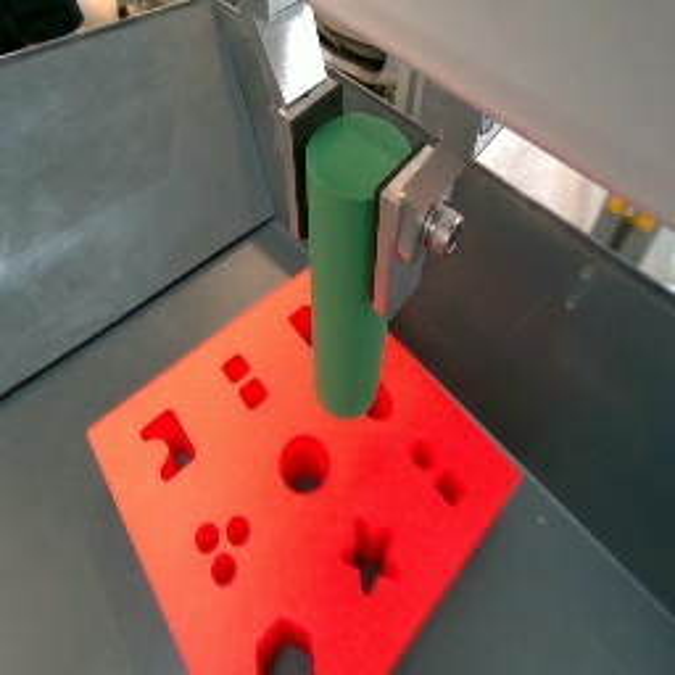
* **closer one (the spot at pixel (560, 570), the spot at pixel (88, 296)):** the spot at pixel (560, 570)
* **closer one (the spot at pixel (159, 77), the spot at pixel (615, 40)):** the spot at pixel (615, 40)
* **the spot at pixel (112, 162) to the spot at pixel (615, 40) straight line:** 18.3 inches
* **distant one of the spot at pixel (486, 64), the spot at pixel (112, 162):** the spot at pixel (112, 162)
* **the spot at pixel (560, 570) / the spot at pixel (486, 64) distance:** 13.1 inches
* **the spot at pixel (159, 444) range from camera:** 11.7 inches
